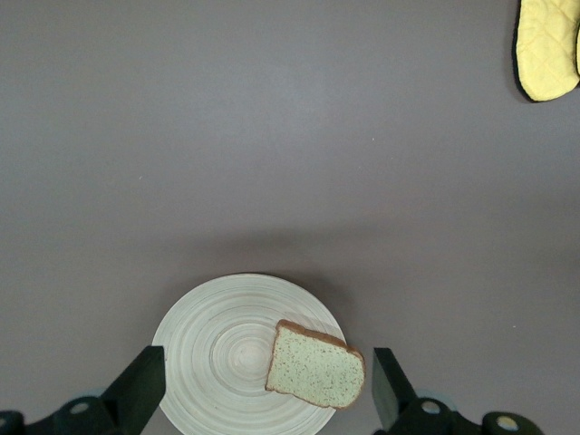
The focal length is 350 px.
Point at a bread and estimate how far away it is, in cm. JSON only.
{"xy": [314, 367], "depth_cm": 52.1}
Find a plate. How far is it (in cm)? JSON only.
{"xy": [216, 334], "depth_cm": 54.3}
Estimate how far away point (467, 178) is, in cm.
52.1
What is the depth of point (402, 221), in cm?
53.2
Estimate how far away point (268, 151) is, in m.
0.509
